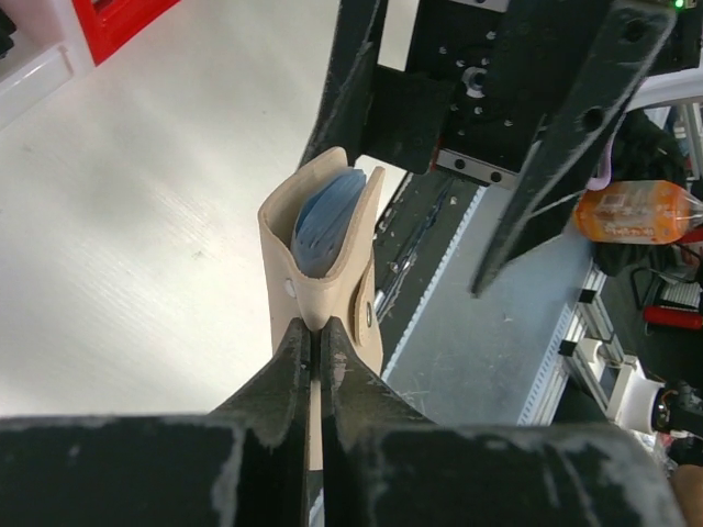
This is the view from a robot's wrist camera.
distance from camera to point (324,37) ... 44.4 cm
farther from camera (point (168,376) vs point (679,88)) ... point (679,88)
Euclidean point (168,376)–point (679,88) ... 82.2 cm
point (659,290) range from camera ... 413.5 cm
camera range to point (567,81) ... 21.1 cm
